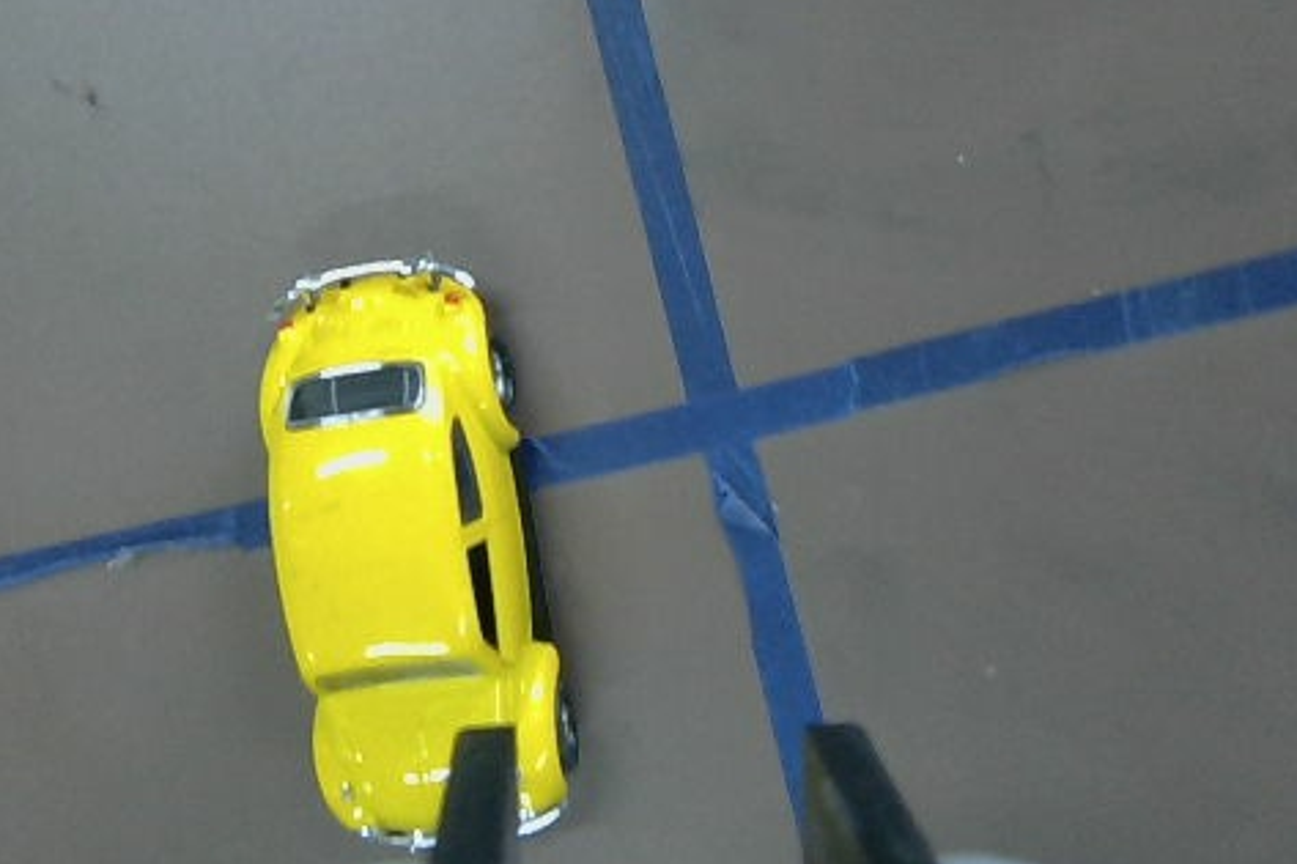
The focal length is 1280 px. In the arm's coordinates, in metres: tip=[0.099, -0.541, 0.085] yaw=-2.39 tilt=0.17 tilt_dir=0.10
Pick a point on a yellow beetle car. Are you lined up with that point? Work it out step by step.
Yellow beetle car: pixel (398, 506)
Going straight down, the gripper lands at: (691, 629)
Gap right in the picture ~ -0.051 m
Gap up in the picture ~ 0.029 m
Picture right, in the arm's axes = (cos(yaw), sin(yaw)) = (cos(-2.39), sin(-2.39)) = (-0.731, -0.683)
Picture up, in the arm's axes = (-sin(yaw), cos(yaw)) = (0.683, -0.731)
Move = gap right * picture right + gap up * picture up = -0.051 * (-0.731, -0.683) + 0.029 * (0.683, -0.731) = (0.057, 0.014) m
Goal = tip + move = (0.099, -0.541) + (0.057, 0.014) = (0.156, -0.527) m
Length of the move = sqrt(0.057**2 + 0.014**2) = 0.059 m
Lined up (within 0.02 m)? 0.059 >= 0.02, so no
